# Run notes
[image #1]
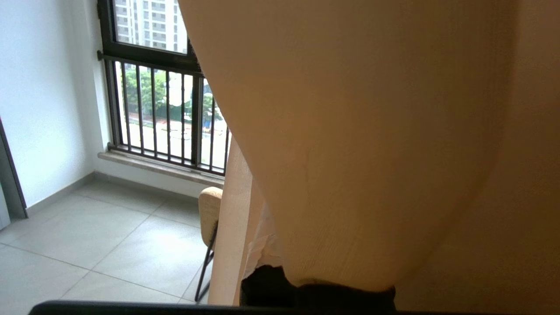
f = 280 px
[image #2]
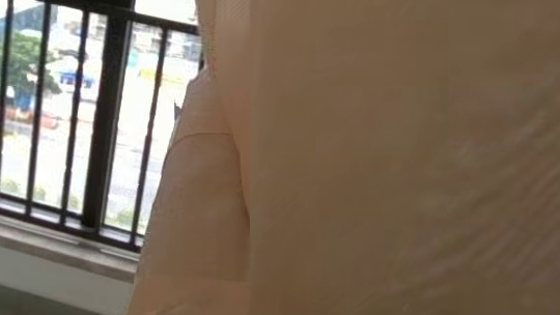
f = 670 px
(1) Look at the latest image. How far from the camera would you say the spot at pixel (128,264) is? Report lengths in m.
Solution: 2.1 m
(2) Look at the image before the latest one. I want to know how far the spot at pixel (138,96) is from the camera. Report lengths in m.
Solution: 2.1 m
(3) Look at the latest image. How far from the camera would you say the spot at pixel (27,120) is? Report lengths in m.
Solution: 2.0 m
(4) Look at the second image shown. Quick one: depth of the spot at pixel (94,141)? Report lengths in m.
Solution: 2.0 m
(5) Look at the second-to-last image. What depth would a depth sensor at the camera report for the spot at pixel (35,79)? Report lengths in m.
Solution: 1.8 m
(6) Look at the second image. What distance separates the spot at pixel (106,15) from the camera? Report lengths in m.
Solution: 1.9 m
